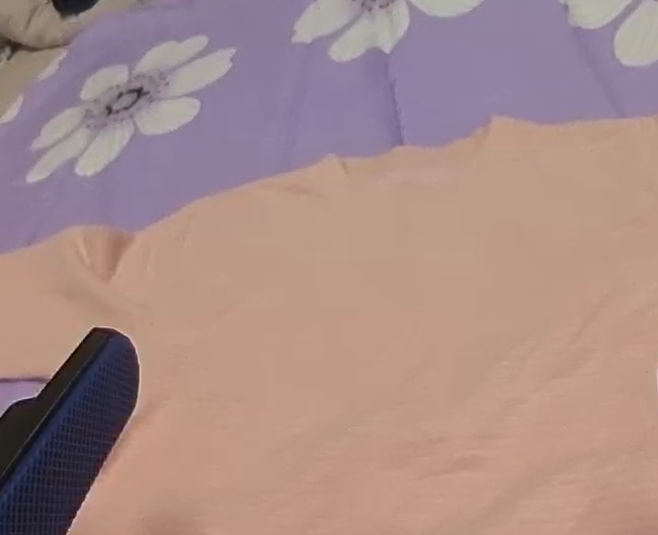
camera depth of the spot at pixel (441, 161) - 42.0 cm
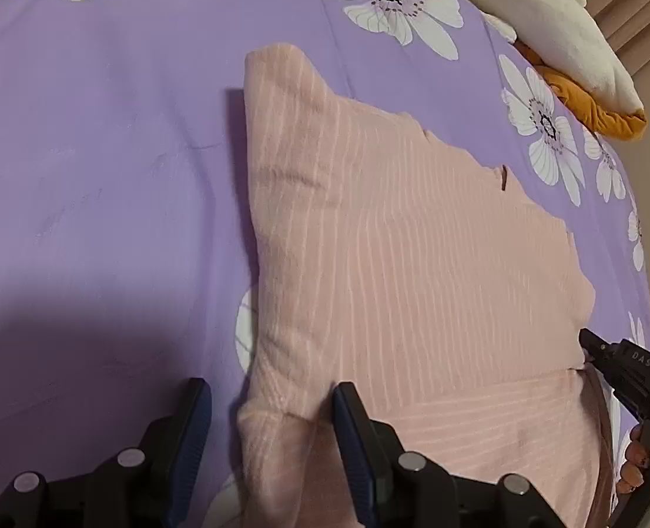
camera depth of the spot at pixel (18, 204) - 9.4 cm
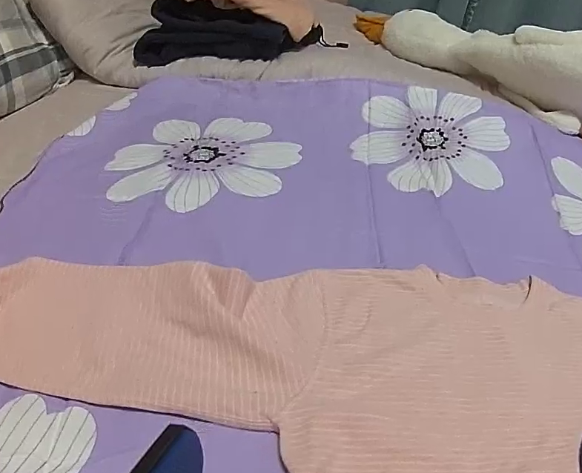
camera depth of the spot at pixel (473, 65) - 84.0 cm
